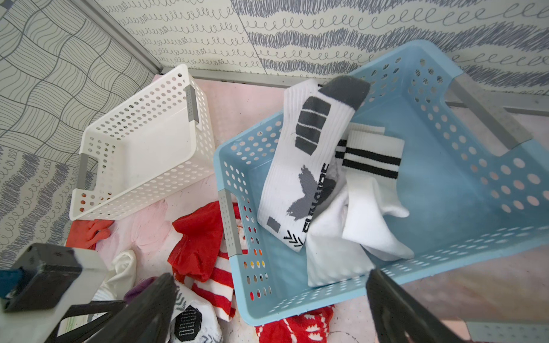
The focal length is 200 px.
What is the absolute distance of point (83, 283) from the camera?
15.4cm

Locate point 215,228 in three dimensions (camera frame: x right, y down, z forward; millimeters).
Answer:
(-96, 85, 321)

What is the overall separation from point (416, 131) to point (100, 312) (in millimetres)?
437

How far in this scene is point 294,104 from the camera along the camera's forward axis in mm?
239

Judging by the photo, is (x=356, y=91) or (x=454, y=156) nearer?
(x=356, y=91)

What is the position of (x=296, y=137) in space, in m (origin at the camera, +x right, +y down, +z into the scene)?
(0.026, -0.039, 0.246)

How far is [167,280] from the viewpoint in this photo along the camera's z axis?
8.9 centimetres

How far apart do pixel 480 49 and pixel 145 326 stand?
1.253ft

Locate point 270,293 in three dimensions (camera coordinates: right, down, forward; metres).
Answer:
(-0.005, 0.142, 0.253)

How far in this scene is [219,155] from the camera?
284mm

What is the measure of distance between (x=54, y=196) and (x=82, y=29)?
37.8cm

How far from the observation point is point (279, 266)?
28.3 centimetres

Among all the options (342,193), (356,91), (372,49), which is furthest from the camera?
(372,49)

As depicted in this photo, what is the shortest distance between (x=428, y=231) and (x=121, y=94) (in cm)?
73.3

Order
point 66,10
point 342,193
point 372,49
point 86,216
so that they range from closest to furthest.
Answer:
1. point 342,193
2. point 372,49
3. point 86,216
4. point 66,10

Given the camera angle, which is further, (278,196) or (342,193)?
(278,196)

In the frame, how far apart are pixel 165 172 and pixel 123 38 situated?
0.43m

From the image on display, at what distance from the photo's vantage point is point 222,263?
11.41 inches

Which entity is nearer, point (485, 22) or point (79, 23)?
point (485, 22)

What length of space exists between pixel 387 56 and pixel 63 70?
650 mm

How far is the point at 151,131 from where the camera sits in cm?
48.0

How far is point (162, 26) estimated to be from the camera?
430 millimetres

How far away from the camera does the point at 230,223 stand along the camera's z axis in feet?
0.79
